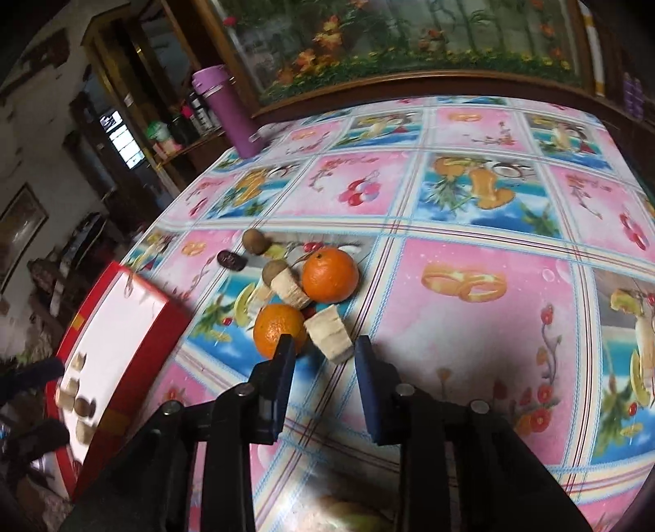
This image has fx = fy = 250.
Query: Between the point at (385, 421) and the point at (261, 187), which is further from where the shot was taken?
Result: The point at (261, 187) lies farther out.
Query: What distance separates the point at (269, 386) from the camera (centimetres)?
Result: The camera is 8.1 cm from the point at (269, 386).
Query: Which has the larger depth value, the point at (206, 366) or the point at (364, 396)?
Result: The point at (206, 366) is further away.
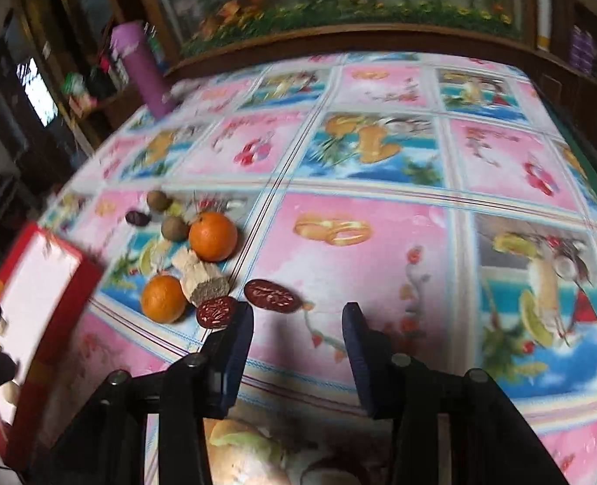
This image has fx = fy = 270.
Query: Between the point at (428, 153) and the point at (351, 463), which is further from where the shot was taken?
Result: The point at (428, 153) lies farther out.
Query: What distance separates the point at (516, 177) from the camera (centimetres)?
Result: The camera is 17.4 cm from the point at (516, 177).
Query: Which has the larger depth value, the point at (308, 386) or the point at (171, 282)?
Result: The point at (171, 282) is further away.
